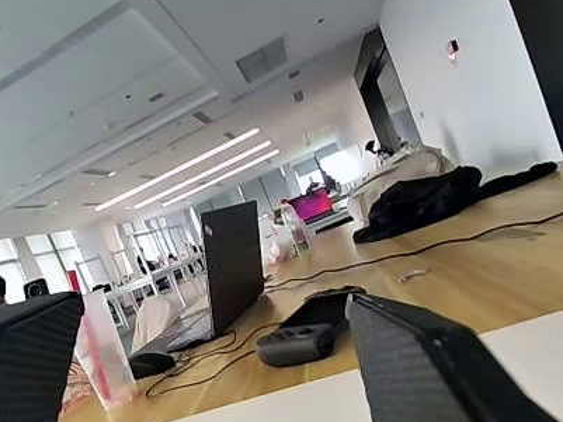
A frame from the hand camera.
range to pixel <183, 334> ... 33.2 inches.
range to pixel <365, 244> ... 45.7 inches.
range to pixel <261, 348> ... 19.8 inches.
